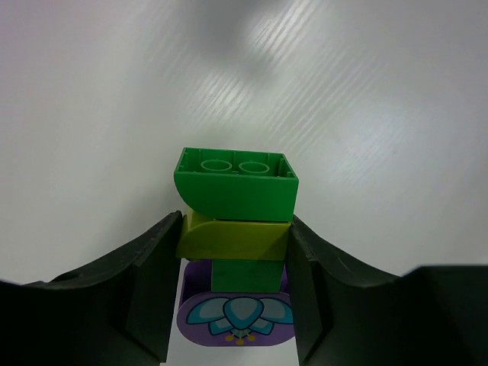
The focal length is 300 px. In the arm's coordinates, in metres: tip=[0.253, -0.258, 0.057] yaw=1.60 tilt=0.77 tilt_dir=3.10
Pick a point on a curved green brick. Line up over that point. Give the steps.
Curved green brick: pixel (235, 183)
Where the gripper would land: (233, 220)
Error right in the picture ~ 0.001 m
Error up in the picture ~ 0.021 m
Picture right, in the arm's axes = (cos(yaw), sin(yaw)) = (cos(1.60), sin(1.60)) = (-0.029, 1.000)
Picture up, in the arm's axes = (-sin(yaw), cos(yaw)) = (-1.000, -0.029)
Move = error right * picture right + error up * picture up = 0.001 * (-0.029, 1.000) + 0.021 * (-1.000, -0.029) = (-0.021, 0.000) m
New position = tip + move = (0.253, -0.258) + (-0.021, 0.000) = (0.232, -0.258) m
Distance to move = sqrt((-0.021)**2 + 0.000**2) = 0.021 m
Already lined up (within 0.02 m)? 0.021 >= 0.02, so no
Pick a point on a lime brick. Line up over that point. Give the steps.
Lime brick: pixel (232, 238)
Where the gripper would land: (233, 220)
Error right in the picture ~ -0.001 m
Error up in the picture ~ -0.002 m
Picture right, in the arm's axes = (cos(yaw), sin(yaw)) = (cos(1.60), sin(1.60)) = (-0.029, 1.000)
Picture up, in the arm's axes = (-sin(yaw), cos(yaw)) = (-1.000, -0.029)
Move = error right * picture right + error up * picture up = -0.001 * (-0.029, 1.000) + (-0.002) * (-1.000, -0.029) = (0.002, -0.001) m
New position = tip + move = (0.253, -0.258) + (0.002, -0.001) = (0.255, -0.259) m
Distance to move = sqrt(0.002**2 + (-0.001)**2) = 0.002 m
Already lined up (within 0.02 m)? 0.002 < 0.02, so yes
